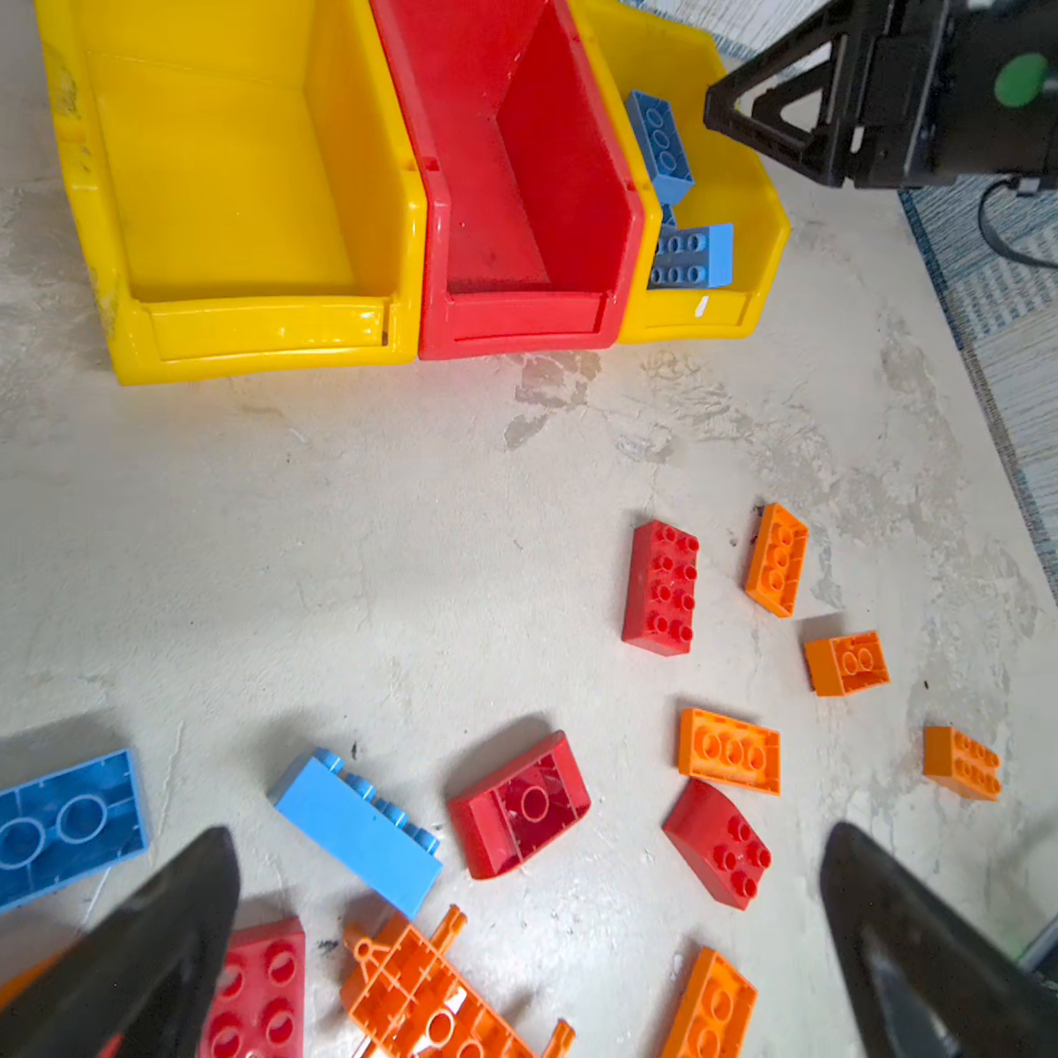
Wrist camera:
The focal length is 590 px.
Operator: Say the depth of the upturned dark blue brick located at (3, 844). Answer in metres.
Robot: 0.179 m.
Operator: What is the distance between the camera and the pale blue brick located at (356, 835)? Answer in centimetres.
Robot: Around 21.1 cm.
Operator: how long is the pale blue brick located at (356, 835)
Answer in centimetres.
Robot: It's about 6.6 cm long.
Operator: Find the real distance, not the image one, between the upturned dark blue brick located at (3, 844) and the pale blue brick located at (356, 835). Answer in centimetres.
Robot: My estimate is 10.3 cm.
